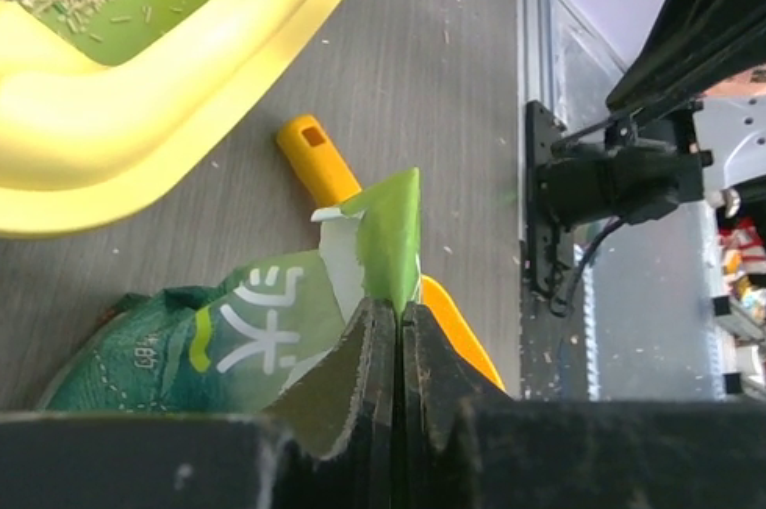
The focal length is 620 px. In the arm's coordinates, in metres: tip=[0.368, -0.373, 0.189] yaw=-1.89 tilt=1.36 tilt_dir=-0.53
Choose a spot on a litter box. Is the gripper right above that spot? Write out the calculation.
Litter box: at (44, 135)
Where the gripper would land: (310, 335)
Gap right in the picture ≈ -0.070 m
Gap up in the picture ≈ 0.047 m
Picture right, in the arm's axes = (cos(yaw), sin(yaw)) = (cos(-1.89), sin(-1.89)) = (-0.314, -0.949)
Picture up, in the arm's axes = (-sin(yaw), cos(yaw)) = (0.949, -0.314)
Move = gap right × picture right + gap up × picture up = -0.070 × (-0.314, -0.949) + 0.047 × (0.949, -0.314) = (0.067, 0.052) m
Target = tip + move = (0.368, -0.373) + (0.067, 0.052) = (0.435, -0.321) m
Length of the move = √(0.067² + 0.052²) = 0.085 m
Lined up (within 0.02 m)? 0.085 ≥ 0.02, so no
